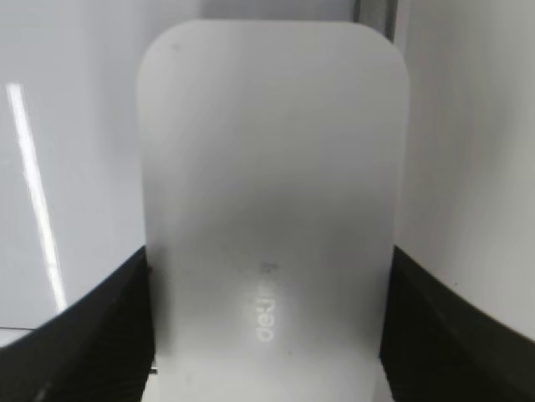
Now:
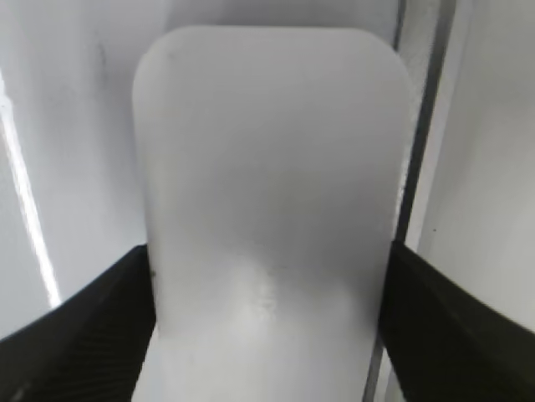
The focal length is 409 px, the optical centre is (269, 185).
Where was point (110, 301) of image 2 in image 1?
on the gripper
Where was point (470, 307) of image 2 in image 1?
on the gripper
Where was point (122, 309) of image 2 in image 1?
on the gripper
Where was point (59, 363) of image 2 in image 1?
on the gripper
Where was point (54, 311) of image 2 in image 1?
on the gripper
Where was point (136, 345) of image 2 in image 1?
on the gripper
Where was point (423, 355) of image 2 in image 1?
on the gripper
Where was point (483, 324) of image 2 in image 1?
on the gripper
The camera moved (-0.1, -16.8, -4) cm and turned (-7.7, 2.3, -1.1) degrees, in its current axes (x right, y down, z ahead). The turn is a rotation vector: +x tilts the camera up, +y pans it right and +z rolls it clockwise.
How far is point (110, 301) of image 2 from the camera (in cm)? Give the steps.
Match in image 1: it moves with the camera, so can't triangulate
Depth ≈ 8.8 cm
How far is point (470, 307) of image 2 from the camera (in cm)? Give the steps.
Match in image 1: it moves with the camera, so can't triangulate
Depth ≈ 8.2 cm
